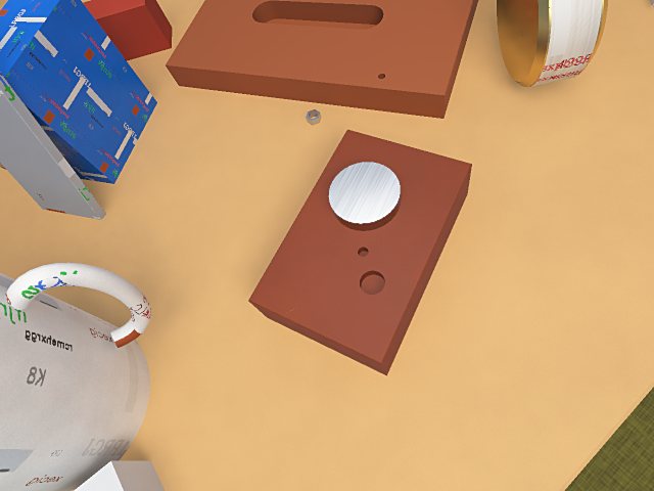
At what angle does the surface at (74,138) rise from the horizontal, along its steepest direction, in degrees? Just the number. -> 90
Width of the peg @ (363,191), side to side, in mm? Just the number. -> 39
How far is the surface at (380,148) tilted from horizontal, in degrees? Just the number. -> 0
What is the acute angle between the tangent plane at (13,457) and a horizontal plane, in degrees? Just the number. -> 90
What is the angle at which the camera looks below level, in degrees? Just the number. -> 62
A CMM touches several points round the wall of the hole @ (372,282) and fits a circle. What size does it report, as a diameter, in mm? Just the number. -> 13
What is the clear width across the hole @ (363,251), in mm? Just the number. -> 6
